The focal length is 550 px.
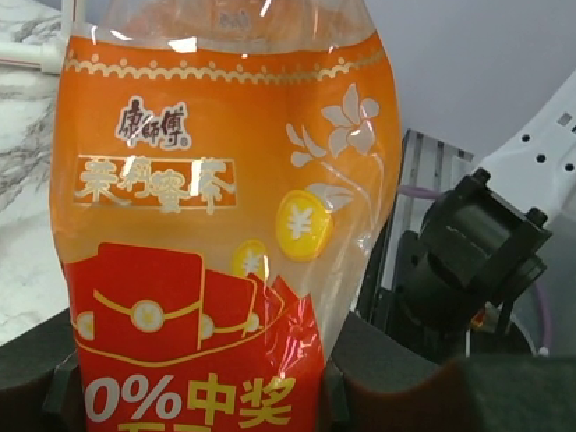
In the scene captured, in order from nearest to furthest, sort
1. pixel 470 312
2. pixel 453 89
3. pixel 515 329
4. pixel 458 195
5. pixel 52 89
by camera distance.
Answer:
pixel 458 195 → pixel 470 312 → pixel 515 329 → pixel 52 89 → pixel 453 89

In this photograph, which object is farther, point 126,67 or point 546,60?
point 546,60

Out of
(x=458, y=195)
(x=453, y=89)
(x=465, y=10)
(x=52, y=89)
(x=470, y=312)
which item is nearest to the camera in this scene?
(x=458, y=195)

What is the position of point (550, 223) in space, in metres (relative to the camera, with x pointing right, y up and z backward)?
(0.181, -0.005, -0.395)

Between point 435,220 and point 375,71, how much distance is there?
35.0 cm

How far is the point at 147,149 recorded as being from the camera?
7.1cm

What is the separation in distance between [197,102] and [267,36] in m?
0.02

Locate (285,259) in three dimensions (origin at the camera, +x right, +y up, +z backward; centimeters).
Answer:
(-0.1, -0.6, -7.7)

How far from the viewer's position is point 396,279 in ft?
1.74

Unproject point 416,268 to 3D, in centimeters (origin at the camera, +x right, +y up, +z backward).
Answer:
(11.2, -4.6, -49.2)

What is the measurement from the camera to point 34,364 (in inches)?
2.97

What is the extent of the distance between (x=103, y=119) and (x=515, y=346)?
526 mm

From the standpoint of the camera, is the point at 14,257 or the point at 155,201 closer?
the point at 155,201

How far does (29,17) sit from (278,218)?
29.04 inches

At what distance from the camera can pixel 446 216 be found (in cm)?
41.9

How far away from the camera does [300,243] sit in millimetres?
79

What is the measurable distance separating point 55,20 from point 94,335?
0.73m

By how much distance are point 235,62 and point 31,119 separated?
53.6cm

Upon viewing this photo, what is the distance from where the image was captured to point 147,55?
7.3 cm

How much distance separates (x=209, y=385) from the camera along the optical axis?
7.5 centimetres

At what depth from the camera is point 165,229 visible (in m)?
0.07

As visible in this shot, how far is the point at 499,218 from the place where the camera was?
0.40m
